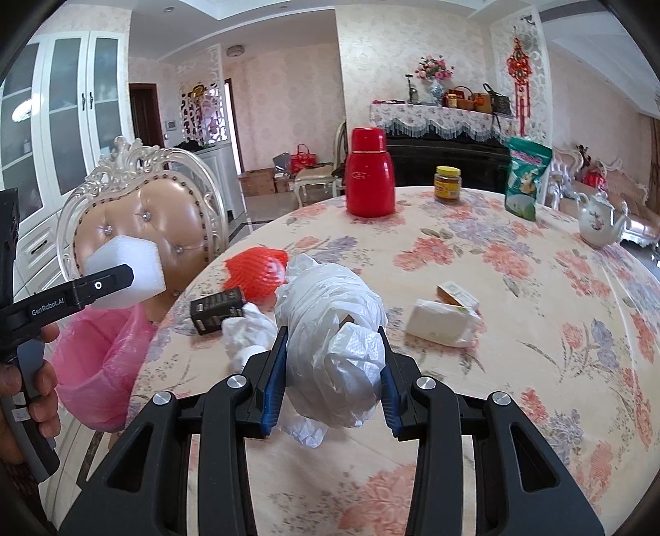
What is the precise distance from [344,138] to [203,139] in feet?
6.23

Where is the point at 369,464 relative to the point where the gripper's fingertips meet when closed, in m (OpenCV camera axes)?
(0.033, 0.136, 0.050)

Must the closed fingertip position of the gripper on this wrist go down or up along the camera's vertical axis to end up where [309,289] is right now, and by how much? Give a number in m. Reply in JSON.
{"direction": "up", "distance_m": 0.028}

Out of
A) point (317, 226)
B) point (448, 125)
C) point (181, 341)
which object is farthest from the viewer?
point (448, 125)

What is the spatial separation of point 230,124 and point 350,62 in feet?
7.12

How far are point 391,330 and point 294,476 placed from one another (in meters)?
0.22

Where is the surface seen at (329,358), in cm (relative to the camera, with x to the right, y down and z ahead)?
(-0.1, 3.0, 8.6)

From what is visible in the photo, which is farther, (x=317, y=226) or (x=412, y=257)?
(x=317, y=226)

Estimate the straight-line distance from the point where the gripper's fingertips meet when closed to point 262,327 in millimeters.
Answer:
145

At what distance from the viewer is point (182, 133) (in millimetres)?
2698

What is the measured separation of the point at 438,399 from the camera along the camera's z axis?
0.217ft

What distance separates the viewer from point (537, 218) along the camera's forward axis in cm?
61.0

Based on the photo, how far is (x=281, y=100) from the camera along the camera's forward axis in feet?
10.78

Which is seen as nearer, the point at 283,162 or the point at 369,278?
the point at 369,278

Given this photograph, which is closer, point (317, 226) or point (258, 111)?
point (317, 226)

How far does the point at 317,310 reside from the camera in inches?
4.11

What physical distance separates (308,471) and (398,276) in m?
0.33

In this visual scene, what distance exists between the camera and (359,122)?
2.33 m

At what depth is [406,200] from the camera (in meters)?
0.75

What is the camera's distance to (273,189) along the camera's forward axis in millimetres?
3848

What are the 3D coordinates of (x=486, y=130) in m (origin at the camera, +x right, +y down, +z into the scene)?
(1.538, -1.408, 1.892)

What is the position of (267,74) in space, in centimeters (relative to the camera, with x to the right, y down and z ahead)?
(-102.5, -314.8, 303.9)

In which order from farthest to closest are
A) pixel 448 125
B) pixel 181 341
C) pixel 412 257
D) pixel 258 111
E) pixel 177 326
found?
pixel 258 111 > pixel 448 125 > pixel 412 257 > pixel 177 326 > pixel 181 341

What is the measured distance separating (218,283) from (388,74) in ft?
8.87

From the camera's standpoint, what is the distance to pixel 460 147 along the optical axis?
78.32 inches

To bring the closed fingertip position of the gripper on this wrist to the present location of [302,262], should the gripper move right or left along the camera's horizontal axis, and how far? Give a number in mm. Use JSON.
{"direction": "left", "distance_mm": 20}

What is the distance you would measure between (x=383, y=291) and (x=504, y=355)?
0.21 meters
